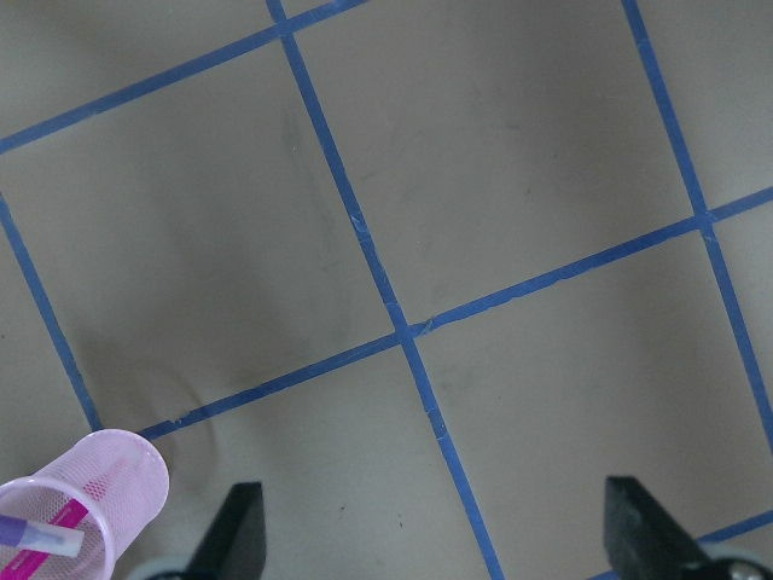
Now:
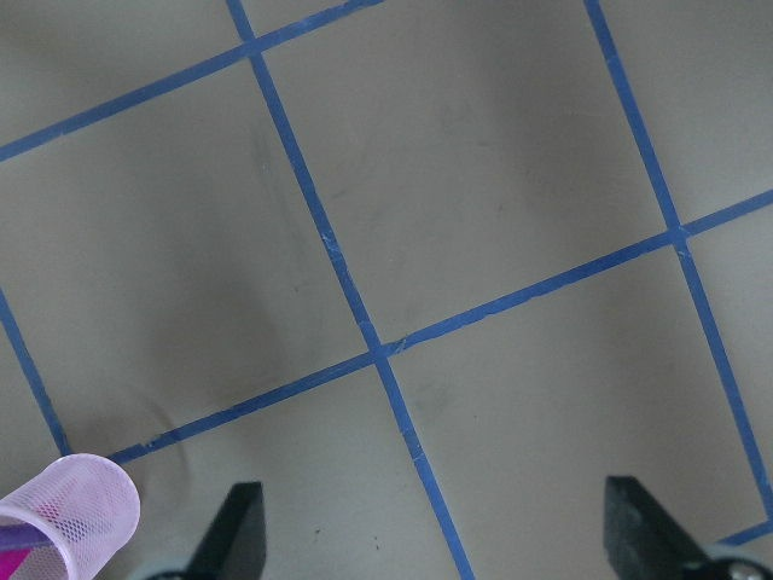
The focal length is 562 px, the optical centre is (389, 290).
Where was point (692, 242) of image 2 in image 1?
[718, 227]
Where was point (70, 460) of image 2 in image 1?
[101, 435]
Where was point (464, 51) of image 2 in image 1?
[495, 33]
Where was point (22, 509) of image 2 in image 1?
[59, 480]
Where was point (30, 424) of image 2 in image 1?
[62, 400]
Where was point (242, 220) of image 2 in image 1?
[271, 201]
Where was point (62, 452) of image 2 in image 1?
[93, 427]
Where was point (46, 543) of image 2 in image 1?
[83, 512]
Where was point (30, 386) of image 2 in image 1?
[62, 362]
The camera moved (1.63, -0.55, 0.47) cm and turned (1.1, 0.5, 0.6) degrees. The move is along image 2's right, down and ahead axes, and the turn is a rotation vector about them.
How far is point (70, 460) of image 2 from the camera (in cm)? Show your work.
In image 1: (101, 435)
Lens distortion: small
Corrected for the turn = (101, 435) rotated by (-1.1, -0.5, -0.6) degrees = (95, 450)
Parallax in x = 95 − 70 = 25 px
Pixels from centre = 95 − 389 = -294 px
Depth = (focal length × move right − pixels from centre × move ahead) / parallax = (562 × 1.63 − (-294) × 0.47) / 25 = (916.06 − (-138.18)) / 25 = 1054.24 / 25 = 42.2 cm
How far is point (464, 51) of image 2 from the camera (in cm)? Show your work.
In image 1: (495, 33)
Lens distortion: small
Corrected for the turn = (495, 33) rotated by (-1.1, -0.5, -0.6) degrees = (486, 45)
Parallax in x = 486 − 464 = 22 px
Pixels from centre = 486 − 389 = 97 px
Depth = (focal length × move right − pixels from centre × move ahead) / parallax = (562 × 1.63 − 97 × 0.47) / 22 = (916.06 − 45.59) / 22 = 870.47 / 22 = 39.6 cm
